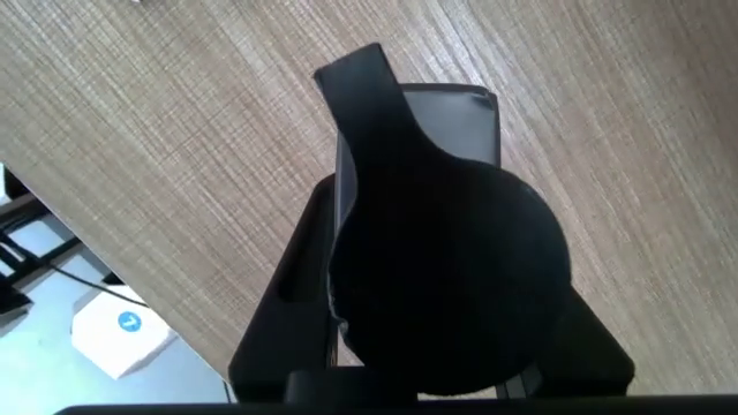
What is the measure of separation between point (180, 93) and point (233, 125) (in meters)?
0.029

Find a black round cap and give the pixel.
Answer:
(449, 277)

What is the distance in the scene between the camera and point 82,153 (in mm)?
187

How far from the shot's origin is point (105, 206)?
0.193 m

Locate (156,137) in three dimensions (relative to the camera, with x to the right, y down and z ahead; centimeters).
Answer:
(-10.5, -3.3, 18.8)

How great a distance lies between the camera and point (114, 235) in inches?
7.73

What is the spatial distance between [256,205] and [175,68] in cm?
7.7

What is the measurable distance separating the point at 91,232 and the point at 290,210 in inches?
4.06

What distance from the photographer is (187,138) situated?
0.621 ft

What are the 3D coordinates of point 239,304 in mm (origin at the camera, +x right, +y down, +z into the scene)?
(-71, 56, 211)

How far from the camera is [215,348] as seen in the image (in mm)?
215

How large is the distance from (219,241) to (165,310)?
0.052 metres

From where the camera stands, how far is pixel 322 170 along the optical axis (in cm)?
19.6

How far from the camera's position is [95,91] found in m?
0.182

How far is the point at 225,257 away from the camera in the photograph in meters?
0.204
